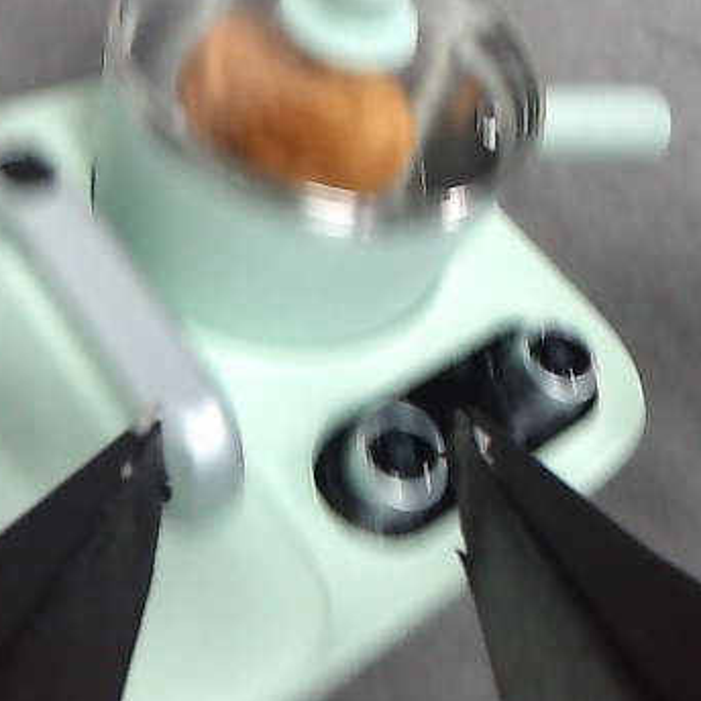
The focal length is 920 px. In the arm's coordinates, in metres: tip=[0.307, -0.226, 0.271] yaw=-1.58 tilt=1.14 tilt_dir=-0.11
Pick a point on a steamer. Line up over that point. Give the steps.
Steamer: at (253, 265)
Spot straight below the gripper: below the picture
Error right in the picture ≈ 0.006 m
Error up in the picture ≈ 0.139 m
Picture right, in the arm's axes = (cos(yaw), sin(yaw)) = (cos(-1.58), sin(-1.58)) = (-0.009, -1.000)
Picture up, in the arm's axes = (-sin(yaw), cos(yaw)) = (1.000, -0.009)
Move = error right × picture right + error up × picture up = 0.006 × (-0.009, -1.000) + 0.139 × (1.000, -0.009) = (0.139, -0.007) m
New position = tip + move = (0.307, -0.226) + (0.139, -0.007) = (0.446, -0.233) m
Length of the move = √(0.139² + (-0.007)²) = 0.139 m
Already lined up (within 0.02 m)? 0.139 ≥ 0.02, so no
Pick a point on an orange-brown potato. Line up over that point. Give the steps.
Orange-brown potato: at (296, 100)
Spot straight below the gripper: below the picture
Error right in the picture ≈ 0.013 m
Error up in the picture ≈ 0.193 m
Picture right, in the arm's axes = (cos(yaw), sin(yaw)) = (cos(-1.58), sin(-1.58)) = (-0.009, -1.000)
Picture up, in the arm's axes = (-sin(yaw), cos(yaw)) = (1.000, -0.009)
Move = error right × picture right + error up × picture up = 0.013 × (-0.009, -1.000) + 0.193 × (1.000, -0.009) = (0.193, -0.015) m
New position = tip + move = (0.307, -0.226) + (0.193, -0.015) = (0.500, -0.241) m
Length of the move = √(0.193² + (-0.015)²) = 0.194 m
Already lined up (within 0.02 m)? 0.194 ≥ 0.02, so no
